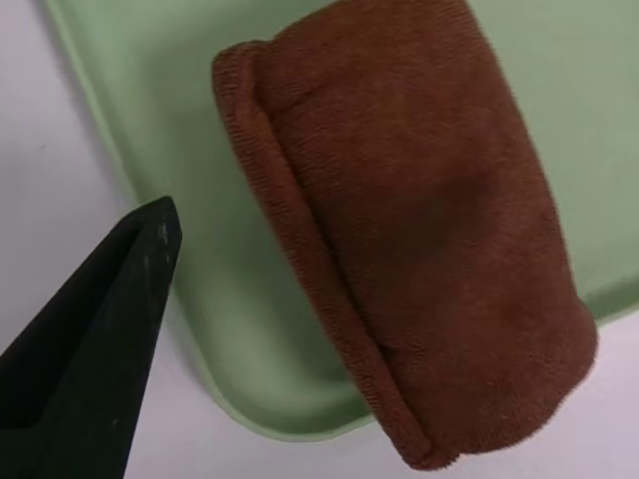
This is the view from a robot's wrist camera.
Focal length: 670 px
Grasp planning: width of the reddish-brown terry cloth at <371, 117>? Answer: About 7.1 centimeters
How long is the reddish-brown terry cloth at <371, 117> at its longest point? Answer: About 12.1 centimeters
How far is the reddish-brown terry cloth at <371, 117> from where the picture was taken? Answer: About 15.9 centimeters
